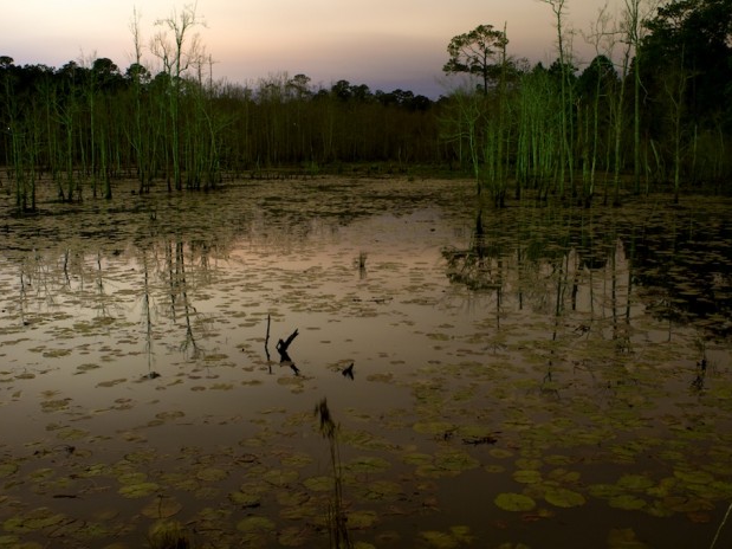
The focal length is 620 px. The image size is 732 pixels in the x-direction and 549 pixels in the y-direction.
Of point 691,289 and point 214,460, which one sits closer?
point 214,460

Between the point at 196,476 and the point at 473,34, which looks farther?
the point at 473,34

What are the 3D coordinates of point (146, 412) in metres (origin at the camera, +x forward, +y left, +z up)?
(6.30, 2.21, -1.38)

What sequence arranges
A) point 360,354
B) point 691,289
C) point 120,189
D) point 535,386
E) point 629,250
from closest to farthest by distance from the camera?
point 535,386
point 360,354
point 691,289
point 629,250
point 120,189

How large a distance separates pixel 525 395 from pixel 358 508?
2.69 meters

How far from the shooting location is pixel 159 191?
40.1 metres

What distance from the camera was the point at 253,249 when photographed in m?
17.0

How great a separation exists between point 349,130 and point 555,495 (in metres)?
75.5

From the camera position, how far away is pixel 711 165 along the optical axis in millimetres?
43716

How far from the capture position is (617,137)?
2928 centimetres

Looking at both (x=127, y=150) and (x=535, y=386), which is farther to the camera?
(x=127, y=150)

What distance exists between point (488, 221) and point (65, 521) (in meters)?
20.5

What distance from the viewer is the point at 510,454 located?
528 centimetres

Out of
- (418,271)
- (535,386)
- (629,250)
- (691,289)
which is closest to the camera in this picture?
(535,386)

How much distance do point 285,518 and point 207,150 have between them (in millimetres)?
49288

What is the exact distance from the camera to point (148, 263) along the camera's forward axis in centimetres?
1463

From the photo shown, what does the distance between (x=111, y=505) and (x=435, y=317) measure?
606cm

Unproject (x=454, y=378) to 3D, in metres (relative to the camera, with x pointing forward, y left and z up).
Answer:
(7.15, -1.02, -1.19)

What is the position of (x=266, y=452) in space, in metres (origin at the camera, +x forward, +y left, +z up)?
(5.41, 0.86, -1.54)

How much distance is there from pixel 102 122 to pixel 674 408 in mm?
53290

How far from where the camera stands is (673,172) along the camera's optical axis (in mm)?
49744

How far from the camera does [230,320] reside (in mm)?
9655

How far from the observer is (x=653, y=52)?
214 ft
